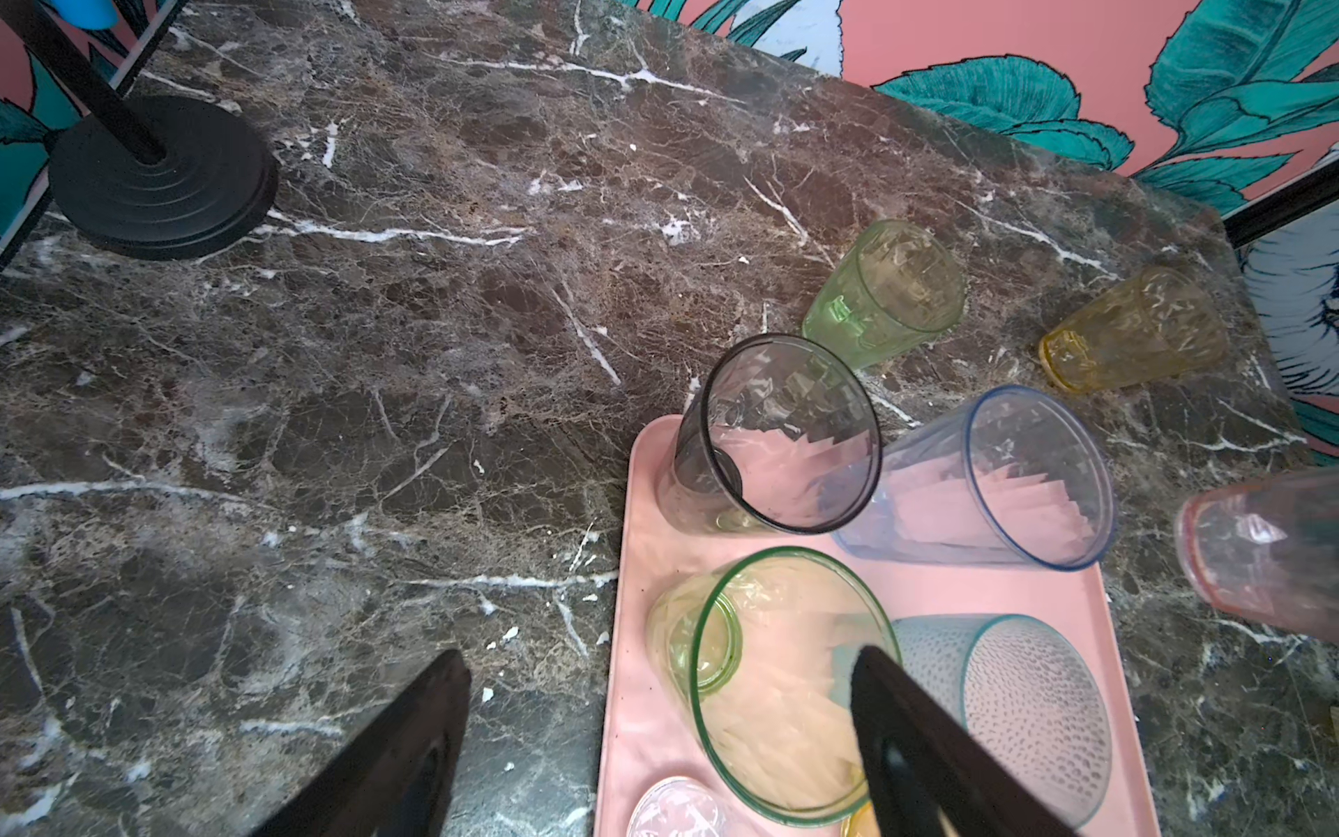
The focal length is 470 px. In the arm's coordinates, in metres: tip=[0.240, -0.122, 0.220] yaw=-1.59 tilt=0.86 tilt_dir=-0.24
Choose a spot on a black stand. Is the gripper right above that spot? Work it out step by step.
Black stand: pixel (160, 172)
Spot straight below the gripper: (563, 626)
Offset right in the picture ≈ -0.267 m
Offset up in the picture ≈ 0.249 m
Picture right, in the arm's axes = (cos(yaw), sin(yaw)) = (cos(-1.59), sin(-1.59)) = (-0.019, -1.000)
Picture up, in the arm's axes = (-sin(yaw), cos(yaw)) = (1.000, -0.019)
Move = offset right · picture right + offset up · picture up = -0.267 · (-0.019, -1.000) + 0.249 · (1.000, -0.019) = (0.254, 0.262) m
Target = tip + move = (0.240, -0.122) + (0.254, 0.262) = (0.494, 0.140) m
Length of the move = √(0.254² + 0.262²) = 0.365 m
Lined up (within 0.02 m)? 0.365 ≥ 0.02, so no
